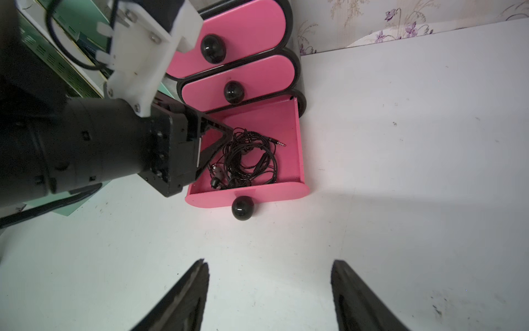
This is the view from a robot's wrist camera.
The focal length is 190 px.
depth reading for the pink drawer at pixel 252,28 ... 0.221m
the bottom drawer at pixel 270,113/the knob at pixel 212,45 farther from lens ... The bottom drawer
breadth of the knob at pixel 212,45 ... 0.029m
